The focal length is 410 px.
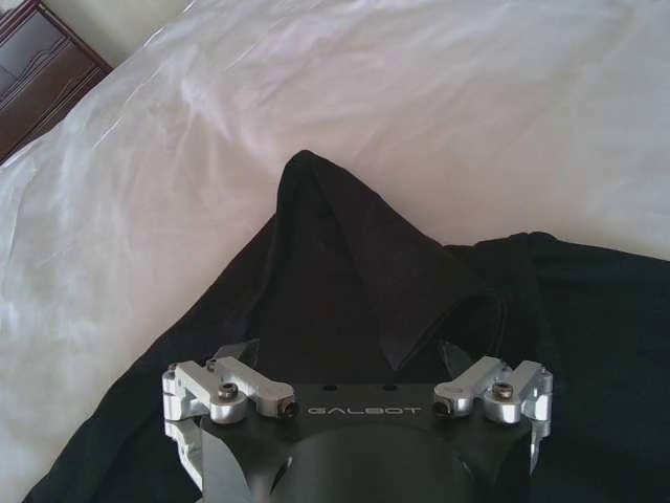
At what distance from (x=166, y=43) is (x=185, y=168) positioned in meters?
0.704

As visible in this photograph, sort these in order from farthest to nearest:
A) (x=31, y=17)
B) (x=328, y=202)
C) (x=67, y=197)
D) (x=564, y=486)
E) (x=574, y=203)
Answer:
(x=31, y=17) → (x=67, y=197) → (x=328, y=202) → (x=574, y=203) → (x=564, y=486)

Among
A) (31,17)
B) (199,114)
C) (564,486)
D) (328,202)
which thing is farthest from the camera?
(31,17)

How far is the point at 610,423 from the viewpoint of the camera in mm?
160

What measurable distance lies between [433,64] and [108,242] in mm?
425

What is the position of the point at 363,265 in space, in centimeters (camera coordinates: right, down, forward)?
(2.0, 0.6, 25.0)

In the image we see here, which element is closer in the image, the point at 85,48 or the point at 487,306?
the point at 487,306

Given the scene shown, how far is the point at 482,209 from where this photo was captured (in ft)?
0.871

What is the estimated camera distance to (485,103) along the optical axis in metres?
0.311

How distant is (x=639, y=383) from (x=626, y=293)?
41mm

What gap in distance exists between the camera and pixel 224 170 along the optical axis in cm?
45.5

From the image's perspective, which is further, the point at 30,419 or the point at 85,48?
the point at 85,48

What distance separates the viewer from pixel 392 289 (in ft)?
0.731

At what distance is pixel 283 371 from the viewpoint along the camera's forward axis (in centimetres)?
26.1

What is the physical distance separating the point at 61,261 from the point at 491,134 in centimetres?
55.6

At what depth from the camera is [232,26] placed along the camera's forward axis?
0.695m

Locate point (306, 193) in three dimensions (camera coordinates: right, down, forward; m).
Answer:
(-0.020, -0.051, 0.340)

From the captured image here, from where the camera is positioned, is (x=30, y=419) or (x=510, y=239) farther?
(x=30, y=419)

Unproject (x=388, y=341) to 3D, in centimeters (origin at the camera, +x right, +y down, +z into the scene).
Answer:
(3.0, 4.4, 21.1)

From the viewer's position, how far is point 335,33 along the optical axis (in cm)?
49.9

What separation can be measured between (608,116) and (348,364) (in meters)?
0.214

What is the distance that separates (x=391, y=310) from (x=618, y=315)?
4.05 inches

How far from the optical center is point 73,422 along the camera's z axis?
34.6 centimetres
